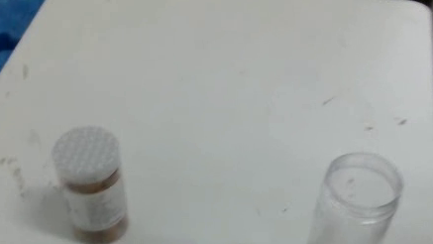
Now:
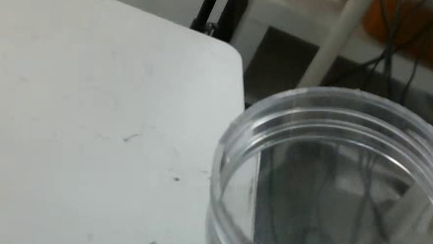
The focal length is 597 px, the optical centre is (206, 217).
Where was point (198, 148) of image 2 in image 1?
[389, 99]
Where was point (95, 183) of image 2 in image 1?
[301, 140]
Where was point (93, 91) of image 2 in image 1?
[296, 70]
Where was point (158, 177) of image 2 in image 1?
[353, 129]
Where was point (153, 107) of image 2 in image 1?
[346, 73]
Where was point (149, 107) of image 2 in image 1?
[343, 73]
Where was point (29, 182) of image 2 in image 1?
[252, 146]
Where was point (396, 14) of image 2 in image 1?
out of view
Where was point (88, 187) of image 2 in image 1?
[296, 145]
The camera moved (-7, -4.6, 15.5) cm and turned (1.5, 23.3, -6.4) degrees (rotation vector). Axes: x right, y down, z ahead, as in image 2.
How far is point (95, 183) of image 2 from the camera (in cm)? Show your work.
Match in image 1: (301, 140)
Lens distortion: small
Corrected for the turn = (301, 140) rotated by (-1.5, -23.3, 6.4) degrees = (62, 152)
Disparity in x = 62 - 95 = -33 px
Pixels from centre = 62 - 206 = -144 px
Depth = (focal length * move right - pixels from centre * move ahead) / disparity = (597 * (-7) - (-144) * 15.5) / (-33) = (-4179 - (-2232)) / (-33) = -1947 / (-33) = 59.0 cm
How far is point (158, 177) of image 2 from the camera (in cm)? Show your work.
Match in image 1: (353, 129)
Lens distortion: small
Corrected for the turn = (353, 129) rotated by (-1.5, -23.3, 6.4) degrees = (115, 150)
Disparity in x = 115 - 158 = -43 px
Pixels from centre = 115 - 206 = -91 px
Depth = (focal length * move right - pixels from centre * move ahead) / disparity = (597 * (-7) - (-91) * 15.5) / (-43) = (-4179 - (-1410.5)) / (-43) = -2768.5 / (-43) = 64.4 cm
